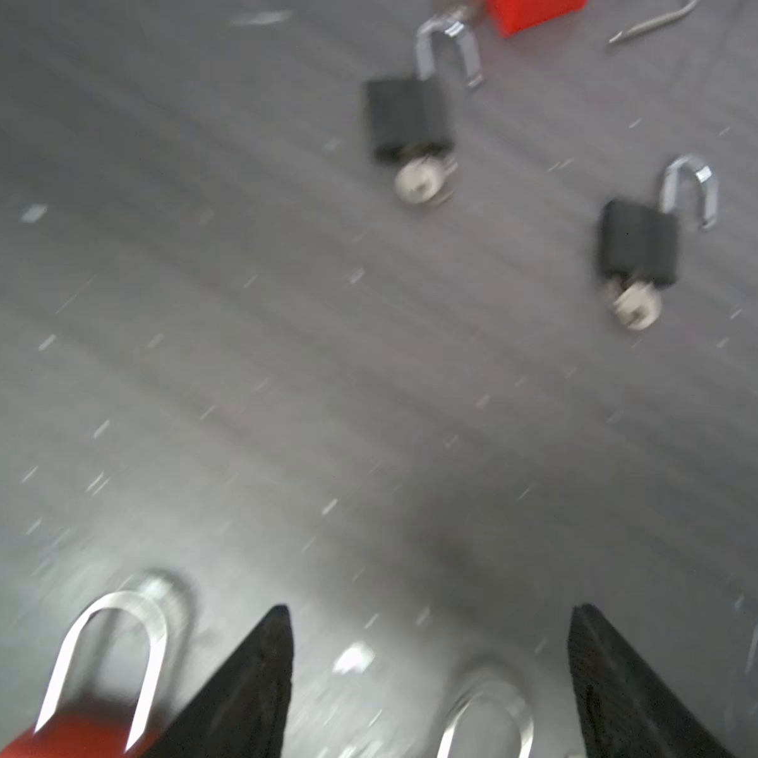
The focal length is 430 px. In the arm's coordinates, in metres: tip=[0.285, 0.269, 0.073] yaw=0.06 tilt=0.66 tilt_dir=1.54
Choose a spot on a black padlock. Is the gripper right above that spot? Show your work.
Black padlock: at (406, 101)
Where the gripper would land: (419, 563)
Offset right in the image ≈ -0.007 m
Offset up in the image ≈ 0.168 m
Image right, in the arm's axes = (cos(yaw), sin(yaw)) = (cos(0.06), sin(0.06)) = (0.998, 0.060)
Image up, in the arm's axes = (-sin(yaw), cos(yaw)) = (-0.060, 0.998)
Move = offset right × image right + offset up × image up = -0.007 × (0.998, 0.060) + 0.168 × (-0.060, 0.998) = (-0.017, 0.167) m
Goal = tip + move = (0.285, 0.269) + (-0.017, 0.167) = (0.268, 0.436) m
Length of the move = √((-0.017)² + 0.167²) = 0.168 m
Lined up (within 0.02 m)? 0.168 ≥ 0.02, so no
